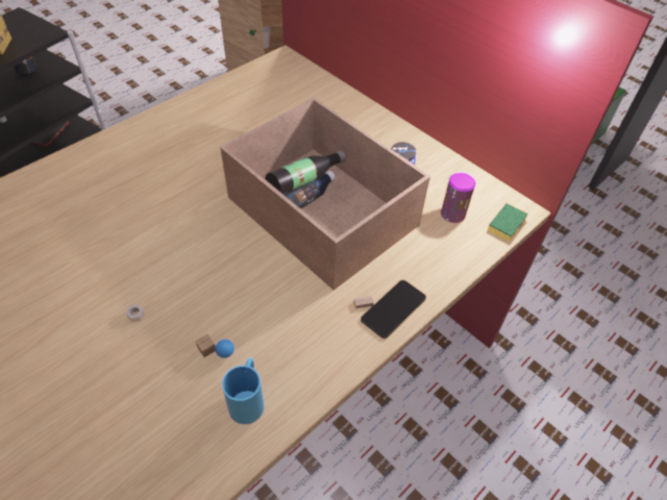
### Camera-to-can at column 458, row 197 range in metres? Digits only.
1.37

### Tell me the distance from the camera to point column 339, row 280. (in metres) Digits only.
1.29

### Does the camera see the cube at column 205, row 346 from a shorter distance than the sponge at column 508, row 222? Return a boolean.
true

